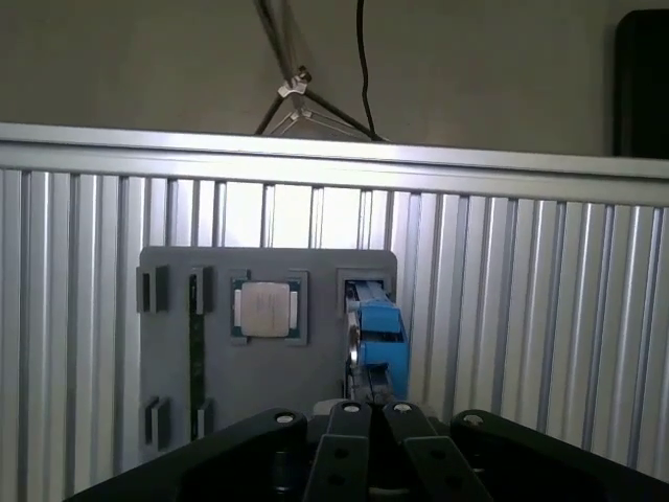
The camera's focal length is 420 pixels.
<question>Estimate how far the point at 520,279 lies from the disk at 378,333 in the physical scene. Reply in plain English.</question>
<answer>That's roughly 197 millimetres.</answer>
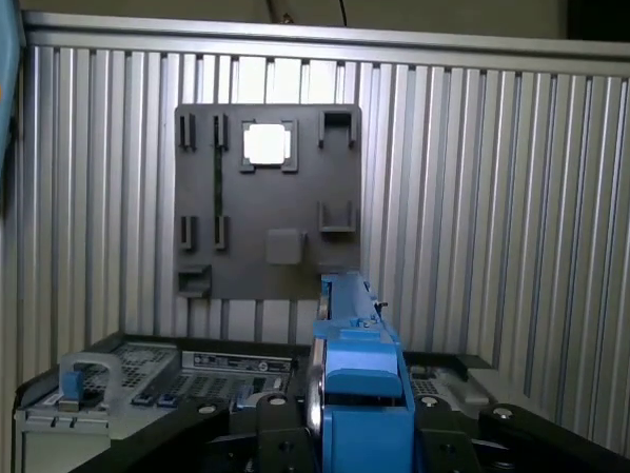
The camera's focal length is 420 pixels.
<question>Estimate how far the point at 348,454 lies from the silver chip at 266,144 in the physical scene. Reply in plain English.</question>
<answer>That's roughly 380 millimetres.</answer>
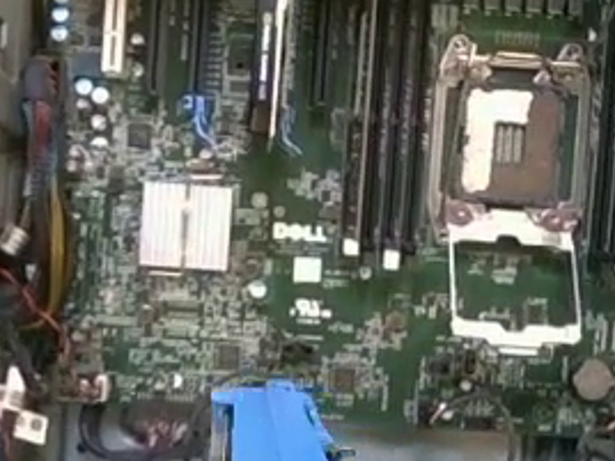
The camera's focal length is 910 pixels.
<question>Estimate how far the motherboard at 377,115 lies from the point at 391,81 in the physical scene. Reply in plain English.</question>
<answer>That's roughly 18 millimetres.</answer>
